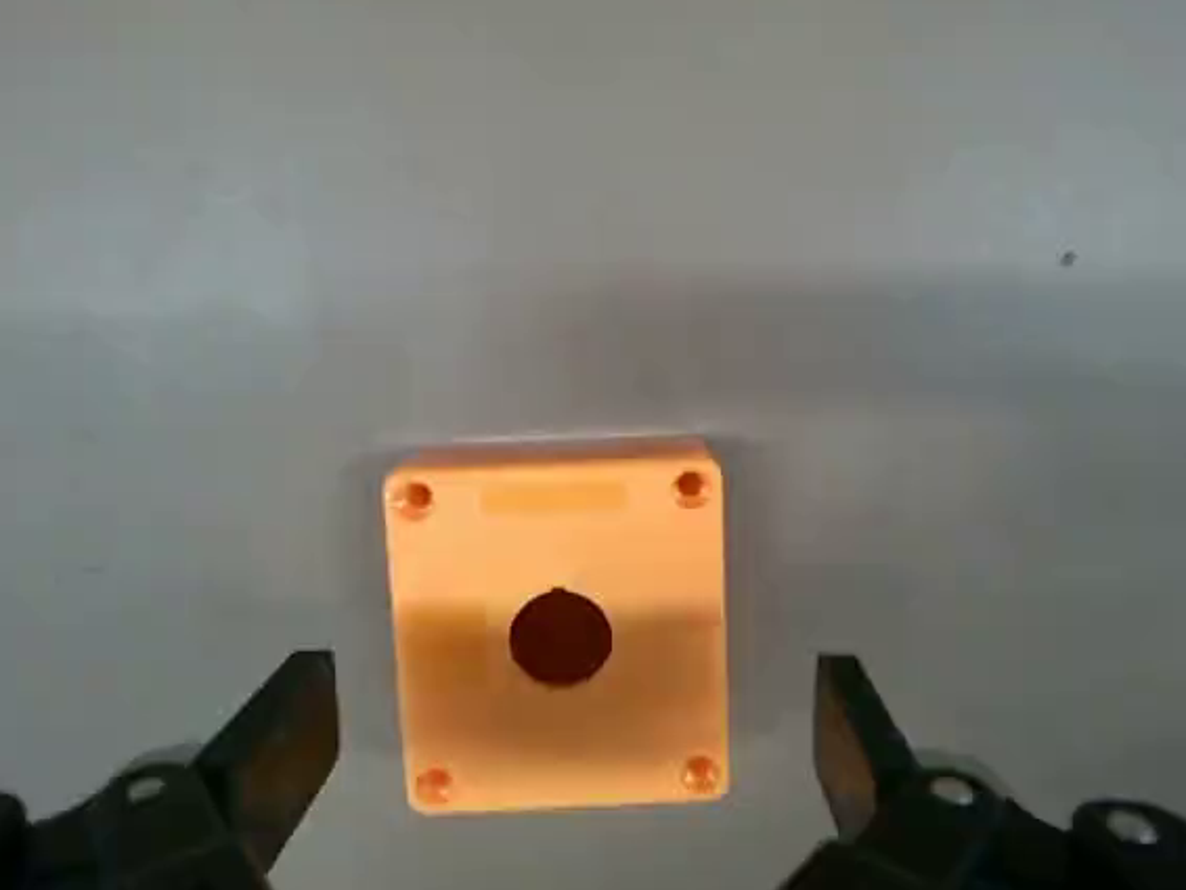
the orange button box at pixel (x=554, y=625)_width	71 millimeters.
